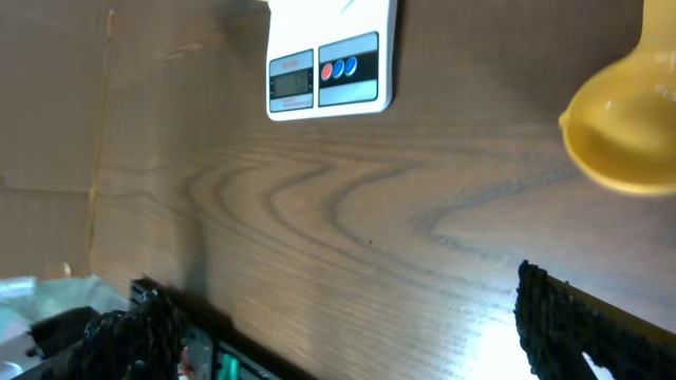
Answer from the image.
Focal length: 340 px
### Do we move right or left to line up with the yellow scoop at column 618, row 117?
right

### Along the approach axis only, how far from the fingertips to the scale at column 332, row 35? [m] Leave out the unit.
0.261

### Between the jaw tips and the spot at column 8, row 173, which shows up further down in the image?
the jaw tips

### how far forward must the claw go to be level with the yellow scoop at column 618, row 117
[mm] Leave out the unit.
100

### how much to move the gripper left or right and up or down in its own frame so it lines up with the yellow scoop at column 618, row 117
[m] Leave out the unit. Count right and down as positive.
[0.143, -0.032]

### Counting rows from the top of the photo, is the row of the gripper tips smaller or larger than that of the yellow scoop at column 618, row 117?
larger

